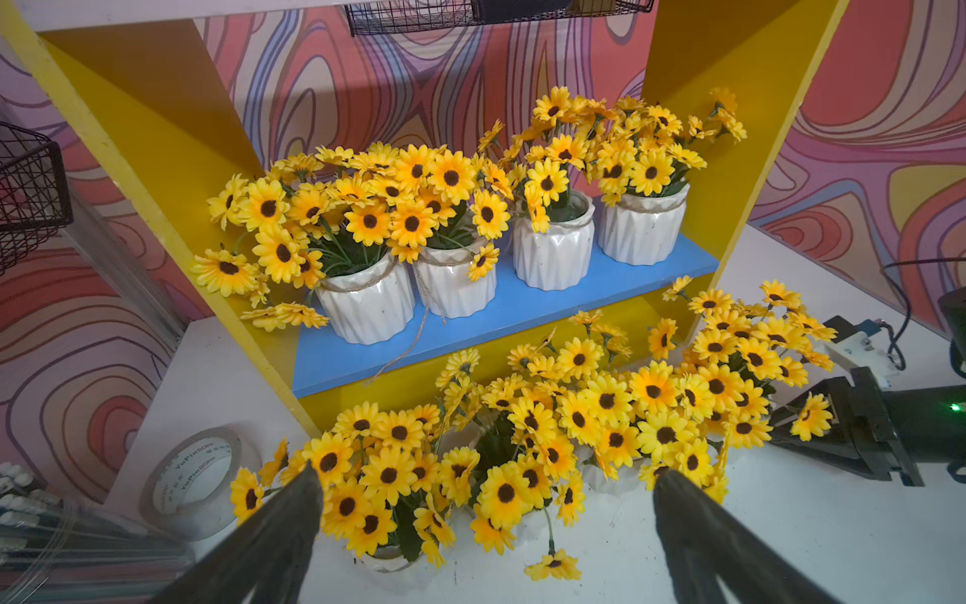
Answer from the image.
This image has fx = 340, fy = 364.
The approach depth from the fingertips to the twine-tied sunflower pot at [367, 300] is about 22 cm.
With the gripper as reference, the twine-tied sunflower pot at [367, 300] sits to the left.
